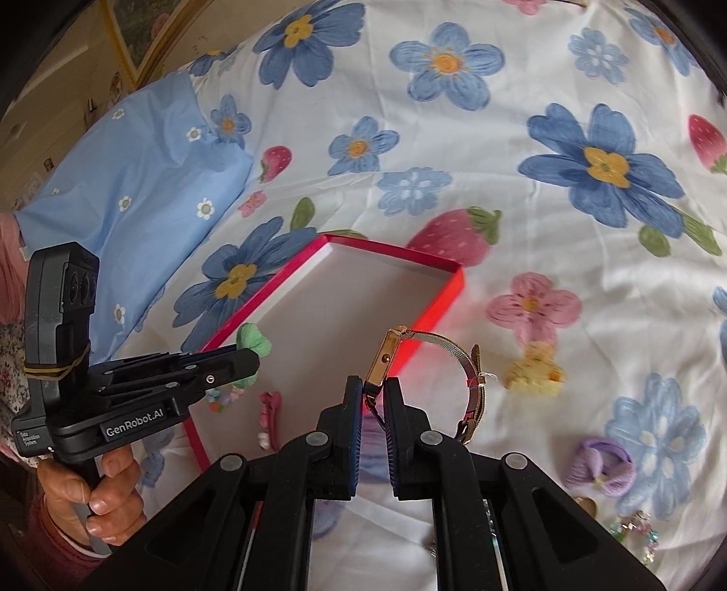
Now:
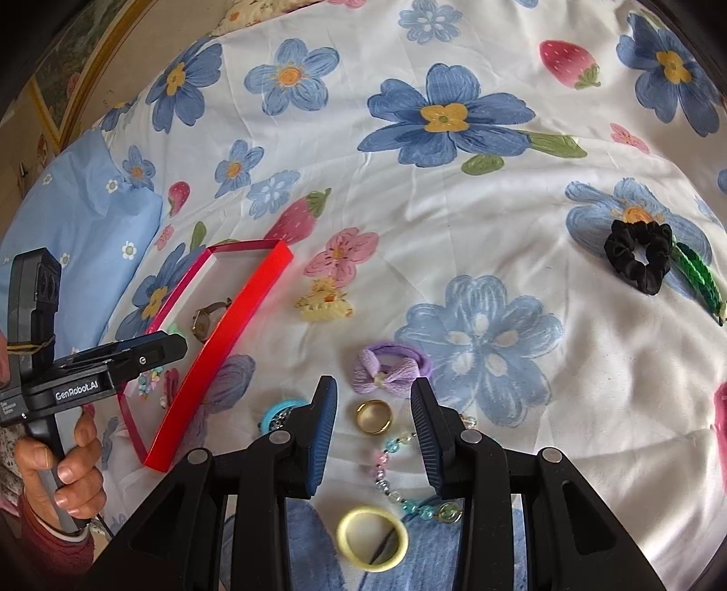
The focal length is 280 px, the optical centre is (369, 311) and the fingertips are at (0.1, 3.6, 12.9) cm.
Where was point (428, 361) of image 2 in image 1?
[632, 462]
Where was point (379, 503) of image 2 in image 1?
out of view
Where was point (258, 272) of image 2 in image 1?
[436, 301]
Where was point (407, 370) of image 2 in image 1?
[627, 474]
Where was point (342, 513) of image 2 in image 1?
out of view
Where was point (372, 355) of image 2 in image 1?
[598, 455]
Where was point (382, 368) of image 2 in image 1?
[603, 469]
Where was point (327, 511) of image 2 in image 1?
out of view
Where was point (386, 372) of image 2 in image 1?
[606, 474]
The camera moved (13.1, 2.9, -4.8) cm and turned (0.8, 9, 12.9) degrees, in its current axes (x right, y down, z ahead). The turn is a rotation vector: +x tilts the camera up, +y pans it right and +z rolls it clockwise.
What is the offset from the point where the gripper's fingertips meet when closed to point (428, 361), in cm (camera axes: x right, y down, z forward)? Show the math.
In image 1: (632, 462)
Lens distortion: too large to triangulate
Estimated depth ≈ 17.3 cm
Right of the camera ≈ 3.8 cm
Down from the camera ≈ 3.2 cm
From the fingertips = (right, down, depth) - fingertips = (3.8, 3.2, 17.3) - (0.1, 3.6, 12.9) = (3.7, -0.4, 4.4) cm
Between the fingers? no
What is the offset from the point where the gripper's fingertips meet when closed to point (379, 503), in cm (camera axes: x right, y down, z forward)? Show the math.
In image 1: out of view, so can't triangulate
Estimated depth ≈ 12.4 cm
Right of the camera ≈ 0.5 cm
Down from the camera ≈ 10.3 cm
From the fingertips = (right, down, depth) - fingertips = (0.5, 10.3, 12.4) - (0.1, 3.6, 12.9) = (0.4, 6.7, -0.5) cm
Between the fingers? no
